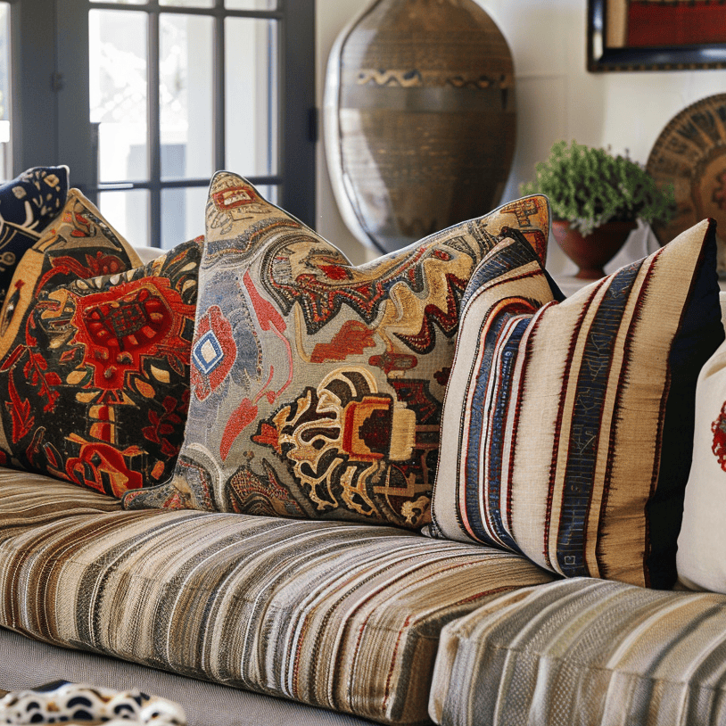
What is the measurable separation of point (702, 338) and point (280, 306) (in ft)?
1.87

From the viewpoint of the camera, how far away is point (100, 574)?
4.76ft

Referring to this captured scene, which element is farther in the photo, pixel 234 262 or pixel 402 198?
pixel 402 198

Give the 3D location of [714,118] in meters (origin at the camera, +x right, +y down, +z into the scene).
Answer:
(0.95, -0.66, 3.33)

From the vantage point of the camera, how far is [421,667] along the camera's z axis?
47.8 inches

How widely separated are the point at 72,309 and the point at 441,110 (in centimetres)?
177

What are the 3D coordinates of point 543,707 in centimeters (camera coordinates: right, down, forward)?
(16, 31, 113)

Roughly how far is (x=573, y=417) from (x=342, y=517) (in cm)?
39

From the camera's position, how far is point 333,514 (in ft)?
5.25

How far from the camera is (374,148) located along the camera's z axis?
3.47 meters

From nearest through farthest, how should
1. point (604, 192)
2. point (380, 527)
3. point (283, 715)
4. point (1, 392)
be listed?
point (283, 715) → point (380, 527) → point (1, 392) → point (604, 192)

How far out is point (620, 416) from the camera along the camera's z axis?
4.35 ft

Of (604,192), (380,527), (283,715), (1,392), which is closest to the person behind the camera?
(283,715)

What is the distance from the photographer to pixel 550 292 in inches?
59.6

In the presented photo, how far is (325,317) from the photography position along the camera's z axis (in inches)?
64.2

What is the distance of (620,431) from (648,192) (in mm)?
2062

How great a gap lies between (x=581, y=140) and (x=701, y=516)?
100 inches

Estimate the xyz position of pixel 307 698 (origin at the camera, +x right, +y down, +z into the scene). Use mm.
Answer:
(-57, 344, 1277)

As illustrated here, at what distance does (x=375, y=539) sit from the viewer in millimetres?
1492

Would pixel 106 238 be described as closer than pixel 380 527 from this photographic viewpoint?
No

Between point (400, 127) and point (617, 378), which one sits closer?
point (617, 378)

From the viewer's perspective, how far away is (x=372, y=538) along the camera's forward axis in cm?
150

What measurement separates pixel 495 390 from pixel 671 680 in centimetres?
43
